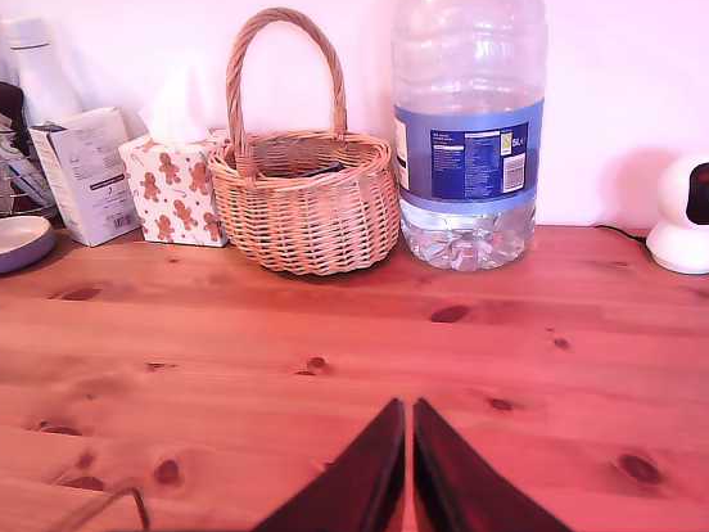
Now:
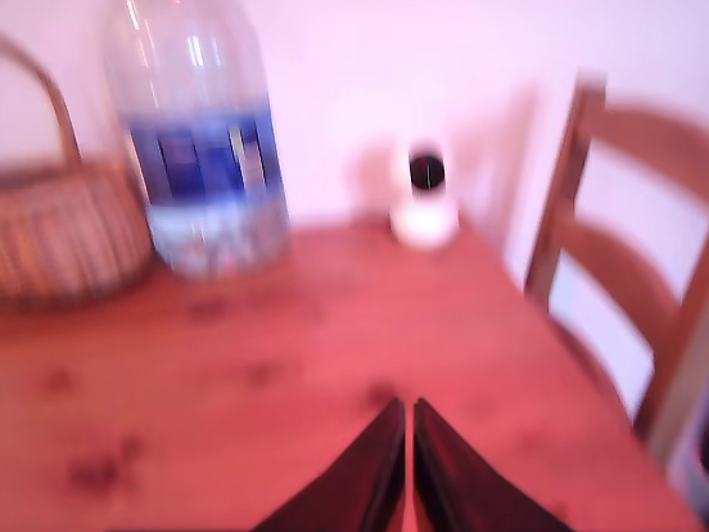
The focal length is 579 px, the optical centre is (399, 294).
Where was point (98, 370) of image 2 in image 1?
[348, 352]
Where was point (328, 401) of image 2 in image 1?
[574, 445]
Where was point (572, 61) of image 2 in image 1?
out of view
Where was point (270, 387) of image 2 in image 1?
[511, 412]
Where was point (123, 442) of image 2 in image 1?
hidden
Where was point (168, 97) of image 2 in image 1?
[449, 91]
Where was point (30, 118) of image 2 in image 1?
[311, 94]
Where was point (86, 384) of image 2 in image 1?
[338, 365]
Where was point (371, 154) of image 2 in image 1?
[638, 163]
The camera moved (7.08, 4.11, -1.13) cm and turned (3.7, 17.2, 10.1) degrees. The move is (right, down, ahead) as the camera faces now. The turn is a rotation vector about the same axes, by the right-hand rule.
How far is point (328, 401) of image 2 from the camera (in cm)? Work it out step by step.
Match in image 1: (574, 445)
Lens distortion: small
Corrected for the turn = (574, 445) rotated by (-3.7, -17.2, -10.1) degrees = (423, 460)
Parallax in x = 423 - 328 = 95 px
Pixels from centre = 423 - 399 = 24 px
Depth = (focal length × move right - pixels from centre × move ahead) / parallax = (579 × 7.08 - 24 × (-1.13)) / 95 = (4099.32 - (-27.12)) / 95 = 4126.44 / 95 = 43.4 cm
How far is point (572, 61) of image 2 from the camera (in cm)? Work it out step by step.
Match in image 1: out of view, so can't triangulate
Depth by eye ≈ 72.9 cm
